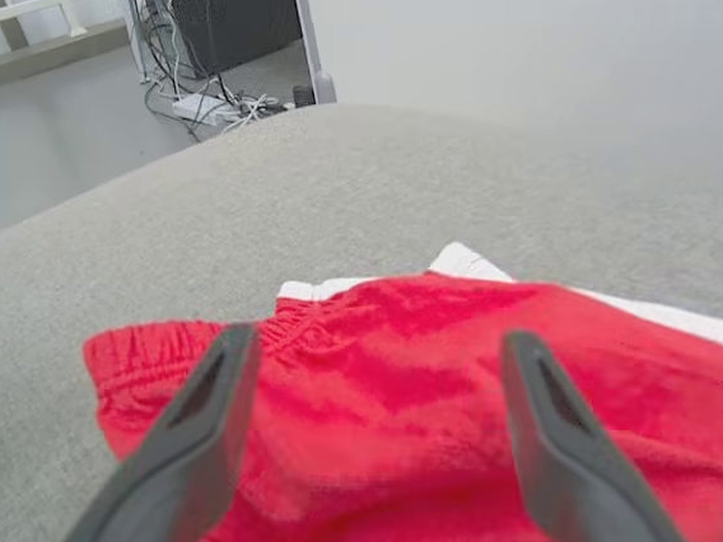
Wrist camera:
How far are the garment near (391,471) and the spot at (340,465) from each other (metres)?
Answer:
0.011 meters
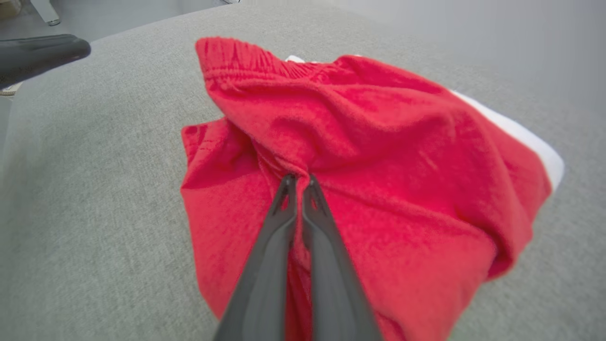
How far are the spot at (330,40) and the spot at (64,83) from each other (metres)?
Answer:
0.265 meters
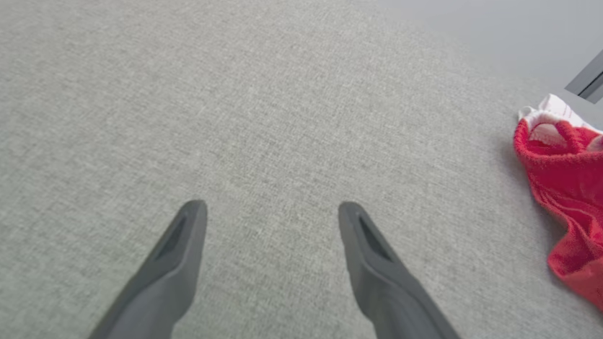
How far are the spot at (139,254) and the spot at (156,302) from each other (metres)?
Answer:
0.059 meters
